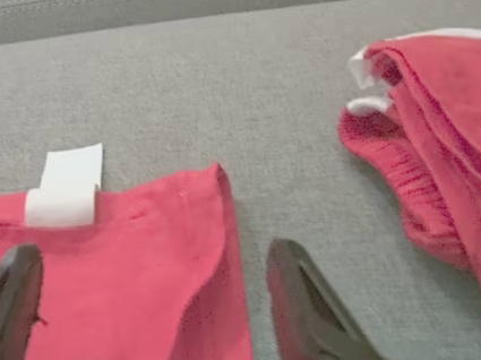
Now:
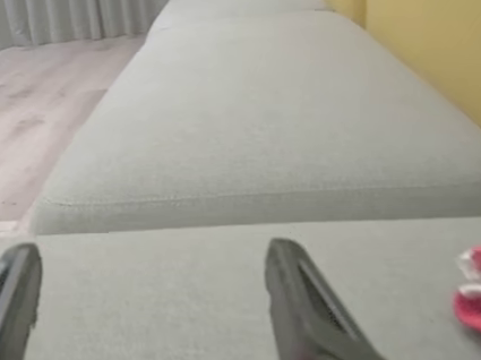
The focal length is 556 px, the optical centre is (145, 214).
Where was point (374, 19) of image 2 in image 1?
out of view
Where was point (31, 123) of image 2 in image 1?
out of view
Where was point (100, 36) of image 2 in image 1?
out of view
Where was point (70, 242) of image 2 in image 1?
out of view
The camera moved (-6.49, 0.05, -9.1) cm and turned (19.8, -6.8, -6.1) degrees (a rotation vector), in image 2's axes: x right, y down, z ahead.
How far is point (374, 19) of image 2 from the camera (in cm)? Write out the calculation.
Same point in image 1: out of view, so can't triangulate
Estimated depth ≈ 135.0 cm
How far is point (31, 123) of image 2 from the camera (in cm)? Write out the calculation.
Same point in image 1: out of view, so can't triangulate
Estimated depth ≈ 211.6 cm
